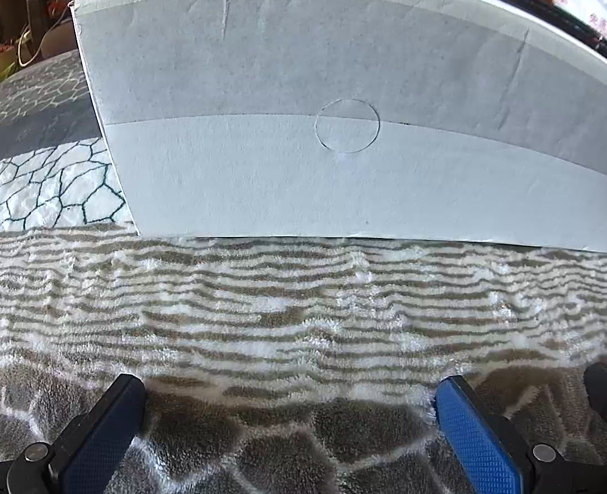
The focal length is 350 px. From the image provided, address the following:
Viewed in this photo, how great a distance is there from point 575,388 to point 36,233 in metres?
0.274

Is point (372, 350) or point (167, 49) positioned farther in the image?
point (372, 350)

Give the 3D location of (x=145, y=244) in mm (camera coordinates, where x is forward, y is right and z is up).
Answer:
(145, -71, 2)

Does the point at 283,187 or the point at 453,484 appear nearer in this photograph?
the point at 453,484

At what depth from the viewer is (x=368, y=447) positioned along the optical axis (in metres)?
0.093

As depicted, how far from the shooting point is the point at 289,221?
13.4cm

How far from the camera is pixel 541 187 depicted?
120 millimetres

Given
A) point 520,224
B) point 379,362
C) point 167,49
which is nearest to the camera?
point 167,49

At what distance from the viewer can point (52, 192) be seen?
173 mm

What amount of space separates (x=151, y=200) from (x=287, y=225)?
53mm

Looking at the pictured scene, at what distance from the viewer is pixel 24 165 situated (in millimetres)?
198

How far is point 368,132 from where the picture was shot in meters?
0.105

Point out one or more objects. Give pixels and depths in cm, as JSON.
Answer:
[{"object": "patterned blanket", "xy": [237, 300], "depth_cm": 12.7}, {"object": "white cardboard box", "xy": [377, 104], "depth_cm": 9.7}]

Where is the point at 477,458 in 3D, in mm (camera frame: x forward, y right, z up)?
(71, 48, -55)

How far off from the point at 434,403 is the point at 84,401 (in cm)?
12.3

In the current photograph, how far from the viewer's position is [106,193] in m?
0.170

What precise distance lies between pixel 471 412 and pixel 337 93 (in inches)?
3.87

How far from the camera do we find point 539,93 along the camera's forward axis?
0.291ft
